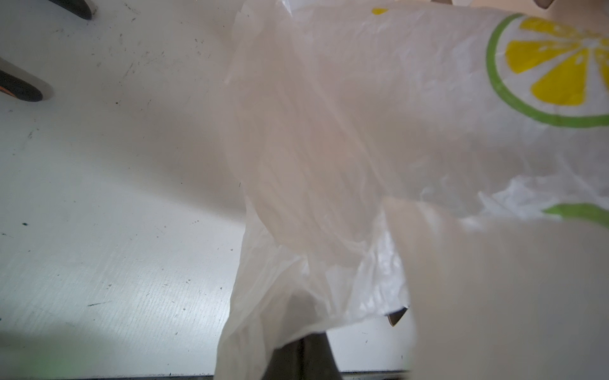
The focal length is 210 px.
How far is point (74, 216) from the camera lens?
0.624ft

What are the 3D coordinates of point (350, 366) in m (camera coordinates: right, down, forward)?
(0.086, 0.299, 0.382)

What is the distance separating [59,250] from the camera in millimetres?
185

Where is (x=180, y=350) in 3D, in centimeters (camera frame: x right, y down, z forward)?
(-13.8, 16.8, 23.7)

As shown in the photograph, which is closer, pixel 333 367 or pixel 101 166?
pixel 333 367

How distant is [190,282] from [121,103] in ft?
0.623

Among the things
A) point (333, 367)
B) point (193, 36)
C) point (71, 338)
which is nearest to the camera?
point (333, 367)

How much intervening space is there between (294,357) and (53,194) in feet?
0.819

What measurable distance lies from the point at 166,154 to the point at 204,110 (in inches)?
2.55

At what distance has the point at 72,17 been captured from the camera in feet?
0.624

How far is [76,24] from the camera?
192 millimetres

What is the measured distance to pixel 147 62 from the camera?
0.725ft

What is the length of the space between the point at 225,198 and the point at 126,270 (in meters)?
0.115

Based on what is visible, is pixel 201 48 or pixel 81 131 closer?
pixel 81 131

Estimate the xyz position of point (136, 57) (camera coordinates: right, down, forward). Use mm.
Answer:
(-170, -127, 216)

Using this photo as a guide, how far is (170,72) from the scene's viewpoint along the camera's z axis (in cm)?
23.3

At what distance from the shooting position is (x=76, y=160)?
0.191 metres

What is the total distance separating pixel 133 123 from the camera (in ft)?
0.703

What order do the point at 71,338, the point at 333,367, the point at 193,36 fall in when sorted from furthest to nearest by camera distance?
the point at 193,36, the point at 71,338, the point at 333,367

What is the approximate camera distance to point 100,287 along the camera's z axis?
0.200 m

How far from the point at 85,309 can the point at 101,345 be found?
37mm

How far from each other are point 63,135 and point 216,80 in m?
0.150

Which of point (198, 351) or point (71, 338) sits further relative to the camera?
point (198, 351)
